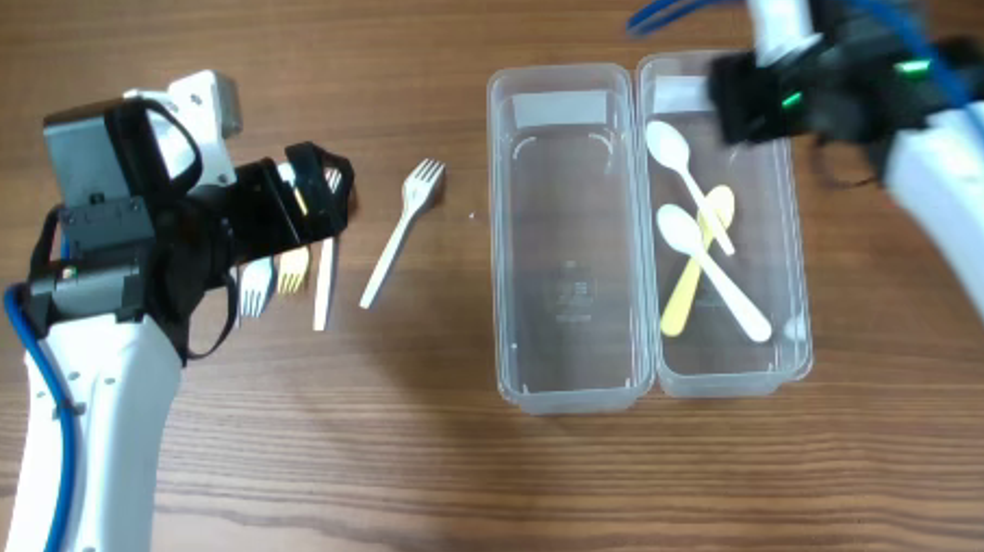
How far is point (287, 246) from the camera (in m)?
0.690
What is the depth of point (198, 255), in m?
0.628
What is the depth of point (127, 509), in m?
0.461
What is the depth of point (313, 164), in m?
0.689
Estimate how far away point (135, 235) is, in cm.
57.7
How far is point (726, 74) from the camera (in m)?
0.712
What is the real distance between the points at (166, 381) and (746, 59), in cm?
42.9
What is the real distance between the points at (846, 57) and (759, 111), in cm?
9.6
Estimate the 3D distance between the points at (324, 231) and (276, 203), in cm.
3.9
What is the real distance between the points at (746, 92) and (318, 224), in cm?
31.6
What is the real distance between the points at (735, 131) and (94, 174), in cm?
42.7
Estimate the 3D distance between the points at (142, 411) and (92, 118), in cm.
17.6
